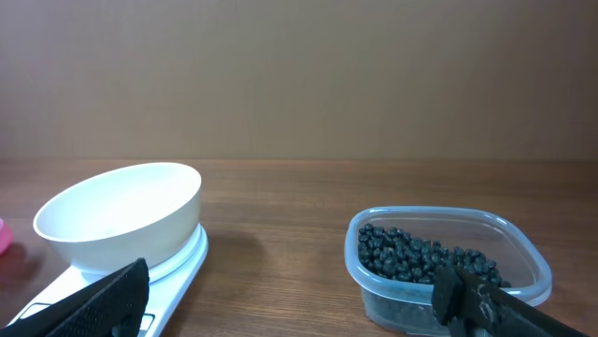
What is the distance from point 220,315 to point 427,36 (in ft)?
1.70

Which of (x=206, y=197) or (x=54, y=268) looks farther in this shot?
(x=206, y=197)

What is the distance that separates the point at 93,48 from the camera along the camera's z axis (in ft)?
2.04

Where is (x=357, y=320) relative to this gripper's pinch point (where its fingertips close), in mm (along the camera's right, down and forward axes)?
(59, 111, 193)

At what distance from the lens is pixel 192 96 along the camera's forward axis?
631mm

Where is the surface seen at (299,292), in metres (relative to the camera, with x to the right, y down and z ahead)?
(0.004, 0.133, 0.323)

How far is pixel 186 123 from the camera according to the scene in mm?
659

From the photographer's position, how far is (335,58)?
1.806 ft

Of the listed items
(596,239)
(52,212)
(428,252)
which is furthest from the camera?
(596,239)

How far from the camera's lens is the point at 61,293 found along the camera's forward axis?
1.033 ft

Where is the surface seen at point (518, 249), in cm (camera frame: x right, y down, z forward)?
(20.0, 7.3, 27.0)

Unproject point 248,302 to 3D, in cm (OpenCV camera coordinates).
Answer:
(-5.0, 14.1, 31.6)

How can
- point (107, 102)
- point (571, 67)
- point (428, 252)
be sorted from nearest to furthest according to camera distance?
point (428, 252) → point (571, 67) → point (107, 102)

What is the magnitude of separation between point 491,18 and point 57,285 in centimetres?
69.7

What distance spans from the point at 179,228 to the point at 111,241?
63 millimetres

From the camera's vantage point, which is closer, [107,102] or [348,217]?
[348,217]

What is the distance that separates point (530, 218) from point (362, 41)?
37.4 centimetres

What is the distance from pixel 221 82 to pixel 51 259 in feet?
1.31

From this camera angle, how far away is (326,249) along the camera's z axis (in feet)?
1.25

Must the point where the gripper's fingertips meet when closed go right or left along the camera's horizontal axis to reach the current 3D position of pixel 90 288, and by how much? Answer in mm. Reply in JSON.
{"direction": "left", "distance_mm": 49}

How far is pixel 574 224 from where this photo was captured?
1.275 feet

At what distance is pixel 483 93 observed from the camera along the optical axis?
531 millimetres

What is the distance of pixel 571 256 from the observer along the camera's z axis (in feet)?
1.12

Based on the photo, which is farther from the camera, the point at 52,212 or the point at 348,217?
the point at 348,217

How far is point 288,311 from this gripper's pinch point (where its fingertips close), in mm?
235

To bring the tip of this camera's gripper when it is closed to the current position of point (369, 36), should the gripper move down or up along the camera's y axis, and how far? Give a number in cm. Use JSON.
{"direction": "up", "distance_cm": 26.4}

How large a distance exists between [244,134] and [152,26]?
270mm
